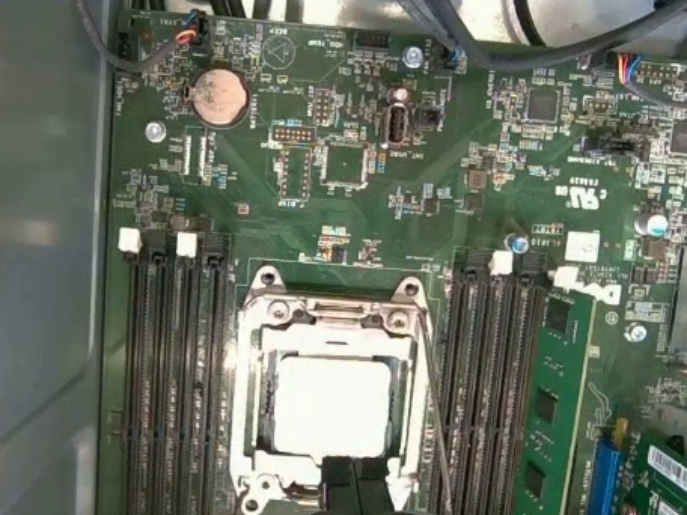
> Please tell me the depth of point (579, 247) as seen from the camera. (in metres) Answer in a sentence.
Relative to the camera, point (579, 247) sits at a depth of 0.240 m.
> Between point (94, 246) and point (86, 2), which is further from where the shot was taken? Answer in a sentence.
Between point (86, 2) and point (94, 246), the object deeper in the scene is point (94, 246).
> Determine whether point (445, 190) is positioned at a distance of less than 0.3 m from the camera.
yes
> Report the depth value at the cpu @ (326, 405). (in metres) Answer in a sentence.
From the look of it, the cpu @ (326, 405) is 0.232 m from the camera.
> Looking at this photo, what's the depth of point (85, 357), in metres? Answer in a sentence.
The z-distance from the camera to point (85, 357) is 0.220 m.
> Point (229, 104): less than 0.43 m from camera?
yes
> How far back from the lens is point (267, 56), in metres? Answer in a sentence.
Seen from the camera, point (267, 56) lies at a depth of 0.223 m.
